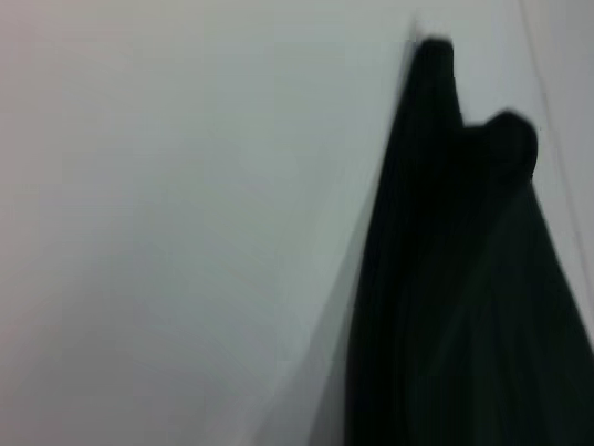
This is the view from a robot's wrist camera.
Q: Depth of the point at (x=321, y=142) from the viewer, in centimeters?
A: 19.0 cm
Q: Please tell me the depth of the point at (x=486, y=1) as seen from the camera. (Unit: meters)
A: 0.338 m
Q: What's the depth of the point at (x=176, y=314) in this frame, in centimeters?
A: 13.9 cm
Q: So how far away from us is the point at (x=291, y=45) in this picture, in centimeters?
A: 18.3 cm
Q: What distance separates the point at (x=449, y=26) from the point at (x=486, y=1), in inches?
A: 2.3 in
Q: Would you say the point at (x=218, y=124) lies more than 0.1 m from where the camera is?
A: Yes
